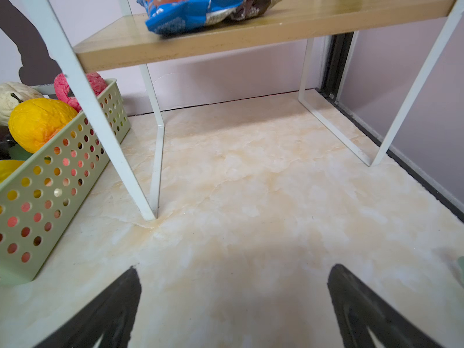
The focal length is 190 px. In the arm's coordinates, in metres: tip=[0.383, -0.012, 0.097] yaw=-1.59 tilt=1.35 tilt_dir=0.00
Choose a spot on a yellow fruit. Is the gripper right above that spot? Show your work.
Yellow fruit: pixel (40, 116)
Going straight down, the gripper lands at: (242, 328)
Error right in the image: about -0.227 m
Error up in the image: about 0.174 m
Image right, in the arm's axes = (cos(yaw), sin(yaw)) = (cos(-1.59), sin(-1.59)) = (-0.019, -1.000)
Image up, in the arm's axes = (-sin(yaw), cos(yaw)) = (1.000, -0.019)
Move = error right * image right + error up * image up = -0.227 * (-0.019, -1.000) + 0.174 * (1.000, -0.019) = (0.178, 0.224) m
Goal = tip + move = (0.383, -0.012) + (0.178, 0.224) = (0.561, 0.212) m
Length of the move = sqrt(0.178^2 + 0.224^2) = 0.286 m
Lined up (within 0.02 m)? 0.286 >= 0.02, so no
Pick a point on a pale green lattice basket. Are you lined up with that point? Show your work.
Pale green lattice basket: pixel (11, 241)
Going straight down, the gripper lands at: (242, 328)
Error right in the image: about -0.191 m
Error up in the image: about 0.049 m
Image right, in the arm's axes = (cos(yaw), sin(yaw)) = (cos(-1.59), sin(-1.59)) = (-0.019, -1.000)
Image up, in the arm's axes = (-sin(yaw), cos(yaw)) = (1.000, -0.019)
Move = error right * image right + error up * image up = -0.191 * (-0.019, -1.000) + 0.049 * (1.000, -0.019) = (0.053, 0.190) m
Goal = tip + move = (0.383, -0.012) + (0.053, 0.190) = (0.436, 0.178) m
Length of the move = sqrt(0.053^2 + 0.190^2) = 0.197 m
Lined up (within 0.02 m)? 0.197 >= 0.02, so no
